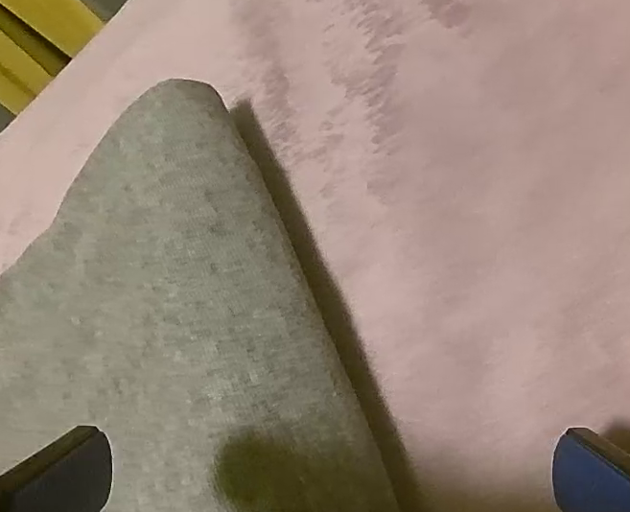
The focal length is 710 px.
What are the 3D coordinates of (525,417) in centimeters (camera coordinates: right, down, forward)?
(5.9, 4.5, 19.0)

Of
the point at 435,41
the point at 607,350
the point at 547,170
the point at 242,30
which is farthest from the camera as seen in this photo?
the point at 242,30

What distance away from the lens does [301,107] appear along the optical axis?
0.308m

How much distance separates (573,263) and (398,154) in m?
0.086

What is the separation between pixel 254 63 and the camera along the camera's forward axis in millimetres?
349

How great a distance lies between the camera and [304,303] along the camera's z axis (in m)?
0.238

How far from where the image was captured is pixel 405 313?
0.232m

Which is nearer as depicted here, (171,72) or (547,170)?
(547,170)

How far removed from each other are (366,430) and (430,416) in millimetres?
20

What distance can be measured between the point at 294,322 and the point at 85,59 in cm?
36.0

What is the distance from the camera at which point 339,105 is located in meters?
0.294

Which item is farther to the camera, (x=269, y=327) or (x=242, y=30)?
(x=242, y=30)

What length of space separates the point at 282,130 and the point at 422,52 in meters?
0.071

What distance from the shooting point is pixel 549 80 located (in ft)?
0.781

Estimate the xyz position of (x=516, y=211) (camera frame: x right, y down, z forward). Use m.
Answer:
(0.065, -0.015, 0.224)

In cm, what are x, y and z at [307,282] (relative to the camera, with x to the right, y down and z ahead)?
(-0.3, 1.0, 26.0)

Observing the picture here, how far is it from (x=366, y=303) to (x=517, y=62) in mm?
105

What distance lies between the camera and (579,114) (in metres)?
0.224

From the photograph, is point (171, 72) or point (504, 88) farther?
point (171, 72)

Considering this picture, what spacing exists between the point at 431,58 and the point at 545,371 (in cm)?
14.2

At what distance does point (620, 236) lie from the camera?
19.8 cm

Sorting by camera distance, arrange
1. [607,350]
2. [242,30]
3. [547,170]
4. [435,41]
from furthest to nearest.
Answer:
[242,30] > [435,41] > [547,170] > [607,350]

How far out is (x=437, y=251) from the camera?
235 millimetres
